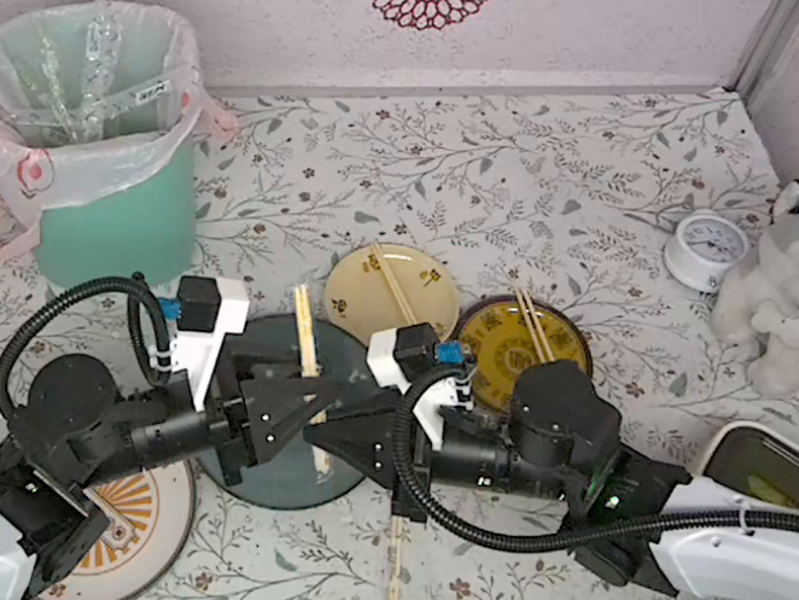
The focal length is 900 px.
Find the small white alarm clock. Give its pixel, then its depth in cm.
(706, 244), 103.6 cm
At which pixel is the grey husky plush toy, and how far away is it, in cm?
(793, 308), 86.3 cm
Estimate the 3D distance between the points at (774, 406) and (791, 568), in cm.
48.2
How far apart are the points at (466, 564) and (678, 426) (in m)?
0.274
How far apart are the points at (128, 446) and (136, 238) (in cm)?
24.2
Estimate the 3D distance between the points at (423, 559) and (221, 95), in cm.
65.5
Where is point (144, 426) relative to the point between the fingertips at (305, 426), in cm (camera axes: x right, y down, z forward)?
-11.8, -1.7, -6.3
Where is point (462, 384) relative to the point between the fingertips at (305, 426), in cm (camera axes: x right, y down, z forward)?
11.1, -4.8, -6.3
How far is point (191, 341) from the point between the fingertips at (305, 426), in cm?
14.0
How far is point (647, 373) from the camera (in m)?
0.976
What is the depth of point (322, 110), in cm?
123.2
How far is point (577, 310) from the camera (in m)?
1.027
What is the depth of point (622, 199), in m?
1.132
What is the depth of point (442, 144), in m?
1.191
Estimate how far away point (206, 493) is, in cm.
88.8
